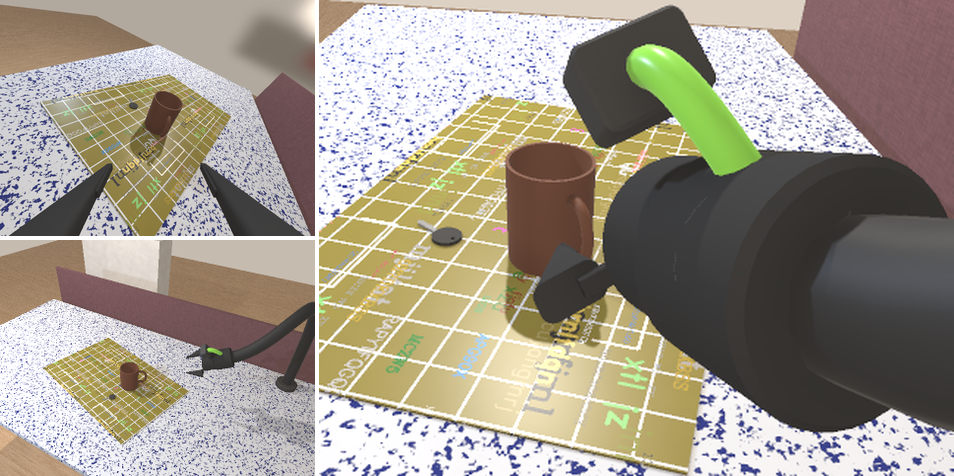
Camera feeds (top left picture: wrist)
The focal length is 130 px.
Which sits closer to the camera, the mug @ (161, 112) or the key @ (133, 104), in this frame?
The mug.
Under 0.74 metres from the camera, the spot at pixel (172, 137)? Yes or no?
Yes.
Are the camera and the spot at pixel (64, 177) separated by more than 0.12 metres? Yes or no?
Yes.
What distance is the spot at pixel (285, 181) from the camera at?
39.8 centimetres.
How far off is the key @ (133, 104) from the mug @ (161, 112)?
14.2 centimetres.
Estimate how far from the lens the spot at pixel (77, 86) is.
40.0 centimetres.
